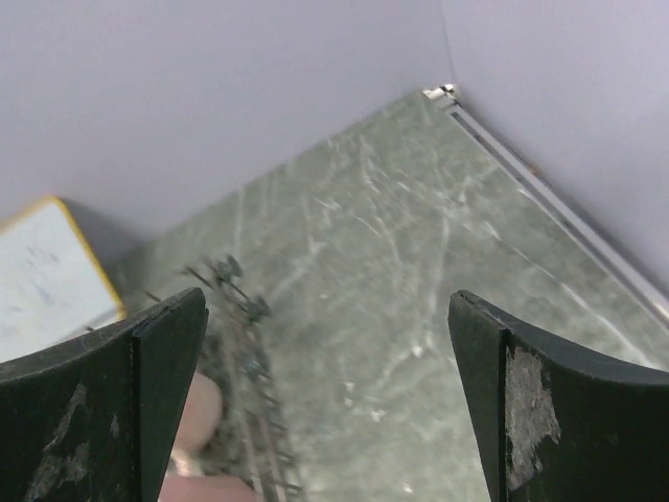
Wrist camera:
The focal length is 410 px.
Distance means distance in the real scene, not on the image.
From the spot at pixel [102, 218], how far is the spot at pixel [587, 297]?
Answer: Around 65.9 cm.
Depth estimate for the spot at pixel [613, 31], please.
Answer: 29.6 cm, roughly.
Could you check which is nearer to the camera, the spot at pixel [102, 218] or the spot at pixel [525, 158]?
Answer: The spot at pixel [525, 158] is nearer.
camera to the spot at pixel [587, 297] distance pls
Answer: Depth: 38.3 cm.
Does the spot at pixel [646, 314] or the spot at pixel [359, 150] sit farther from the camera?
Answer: It's the spot at pixel [359, 150].
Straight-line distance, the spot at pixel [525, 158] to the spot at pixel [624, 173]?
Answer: Around 17.4 cm.
